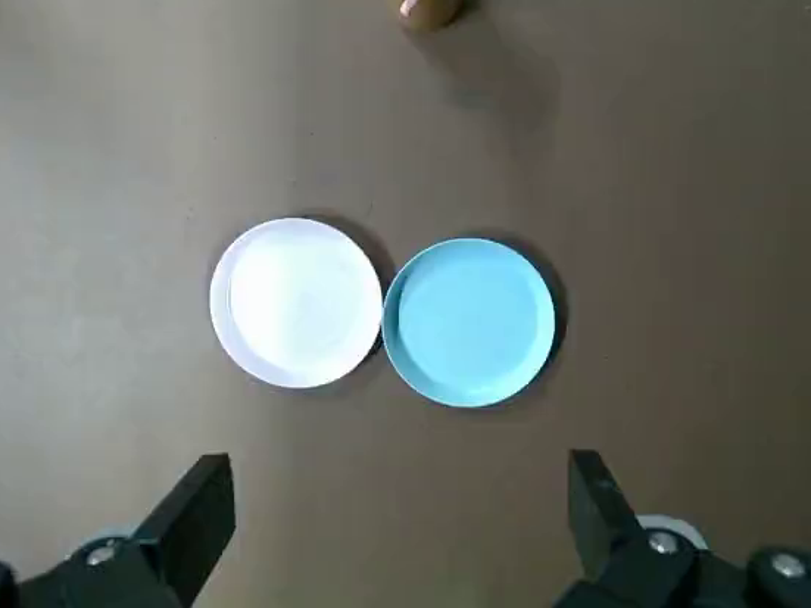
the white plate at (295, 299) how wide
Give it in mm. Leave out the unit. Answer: 185
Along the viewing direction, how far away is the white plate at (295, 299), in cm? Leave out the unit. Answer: 61.7
